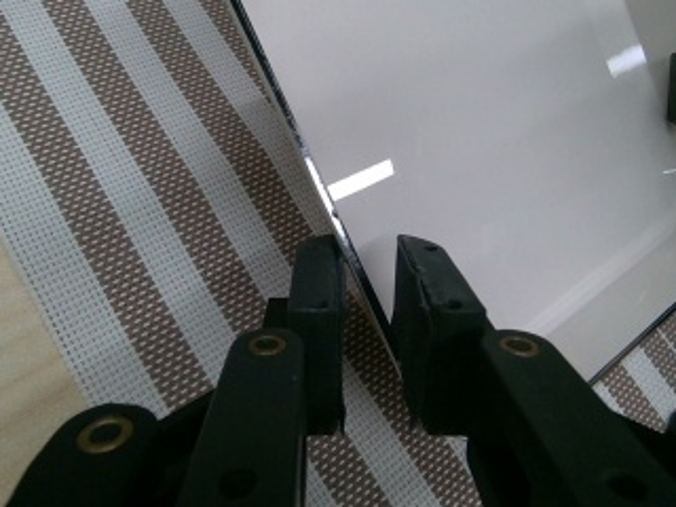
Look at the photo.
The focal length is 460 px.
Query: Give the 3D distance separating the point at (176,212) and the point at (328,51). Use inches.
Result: 2.3 inches
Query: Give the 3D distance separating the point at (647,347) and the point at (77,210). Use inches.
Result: 7.3 inches
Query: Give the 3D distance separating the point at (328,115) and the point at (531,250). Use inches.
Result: 3.0 inches
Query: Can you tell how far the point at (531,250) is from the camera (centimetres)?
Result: 13.9 centimetres
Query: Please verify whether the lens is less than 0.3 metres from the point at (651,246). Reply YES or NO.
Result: YES
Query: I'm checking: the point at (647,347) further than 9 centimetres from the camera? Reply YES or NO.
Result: YES
